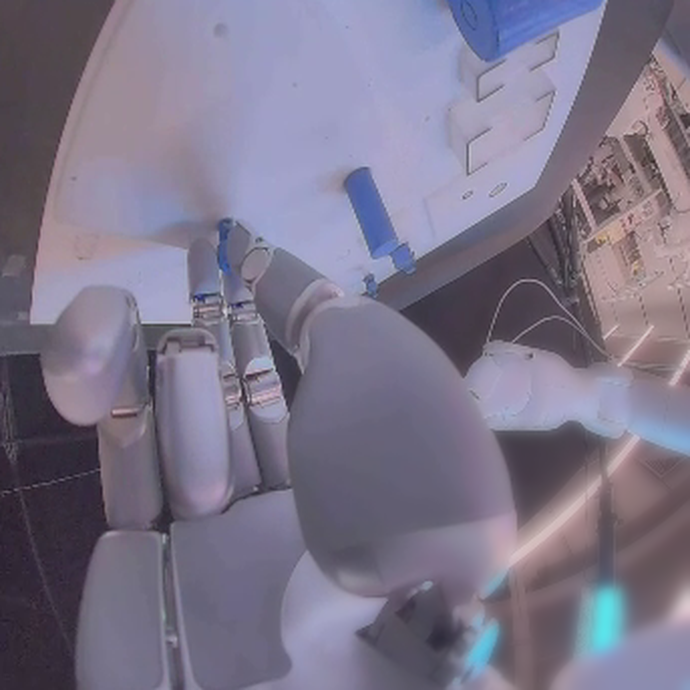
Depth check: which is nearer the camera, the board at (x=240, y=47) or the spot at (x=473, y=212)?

board at (x=240, y=47)

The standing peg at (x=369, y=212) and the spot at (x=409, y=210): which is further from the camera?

spot at (x=409, y=210)

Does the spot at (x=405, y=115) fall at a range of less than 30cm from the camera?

Yes.

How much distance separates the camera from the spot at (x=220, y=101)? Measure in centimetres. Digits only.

7

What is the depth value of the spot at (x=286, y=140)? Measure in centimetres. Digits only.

11

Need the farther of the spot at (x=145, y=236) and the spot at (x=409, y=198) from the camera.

spot at (x=409, y=198)

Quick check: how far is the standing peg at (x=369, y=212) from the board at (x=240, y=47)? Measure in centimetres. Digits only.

9

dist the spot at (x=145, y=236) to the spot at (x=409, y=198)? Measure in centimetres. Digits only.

19

